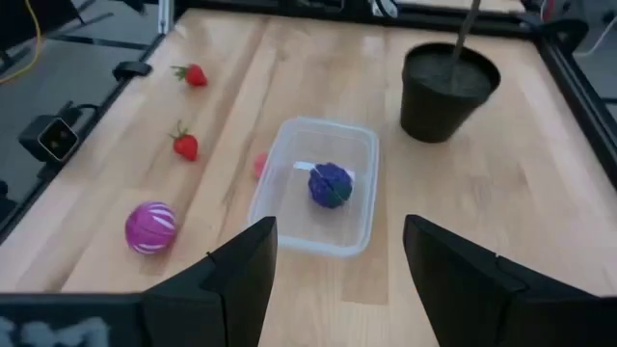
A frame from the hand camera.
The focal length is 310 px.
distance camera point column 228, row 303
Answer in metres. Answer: Around 0.061 meters.
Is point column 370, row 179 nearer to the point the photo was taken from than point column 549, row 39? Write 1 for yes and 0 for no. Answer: 1
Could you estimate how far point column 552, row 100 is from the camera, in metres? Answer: Around 0.513 meters.
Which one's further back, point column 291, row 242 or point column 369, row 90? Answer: Point column 369, row 90.
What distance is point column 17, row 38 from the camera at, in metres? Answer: Around 1.946 meters.
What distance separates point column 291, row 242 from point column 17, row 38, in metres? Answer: Around 2.610 meters.
